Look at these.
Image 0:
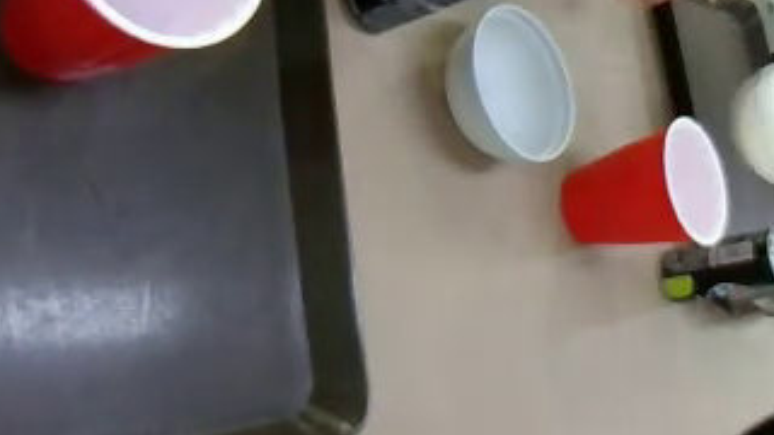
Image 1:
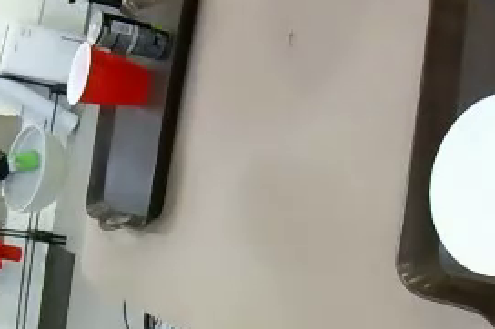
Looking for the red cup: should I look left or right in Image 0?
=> right
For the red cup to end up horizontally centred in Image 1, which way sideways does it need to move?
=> right
